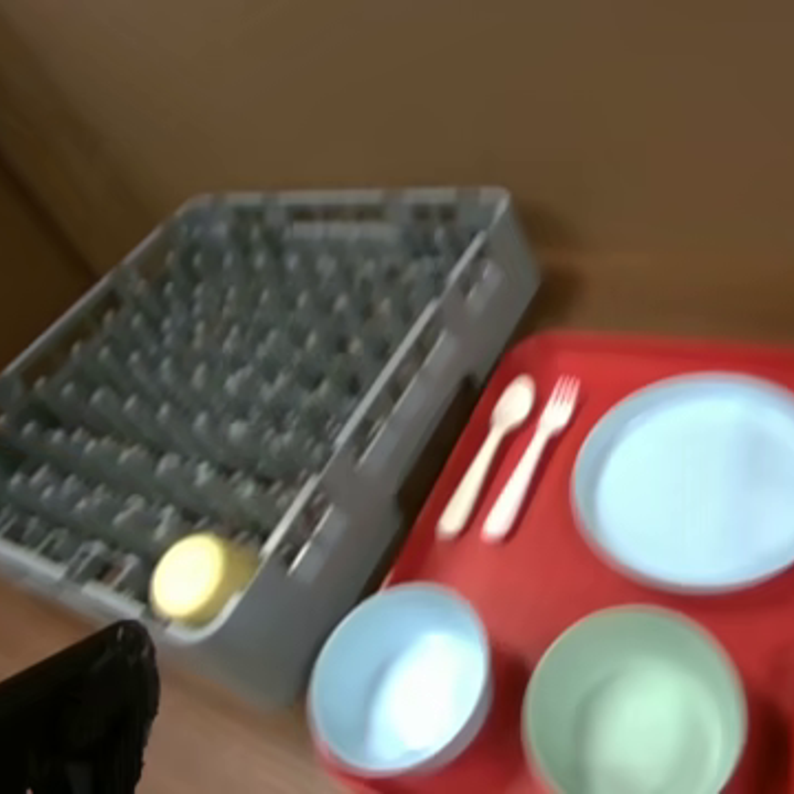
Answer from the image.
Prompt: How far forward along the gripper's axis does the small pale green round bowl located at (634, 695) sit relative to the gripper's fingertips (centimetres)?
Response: 24.2 cm

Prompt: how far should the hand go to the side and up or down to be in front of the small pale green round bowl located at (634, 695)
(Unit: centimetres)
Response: right 7.9 cm, then down 27.0 cm

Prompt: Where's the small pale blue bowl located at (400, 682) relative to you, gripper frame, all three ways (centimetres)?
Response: left 6.9 cm, then down 31.0 cm, then forward 29.0 cm

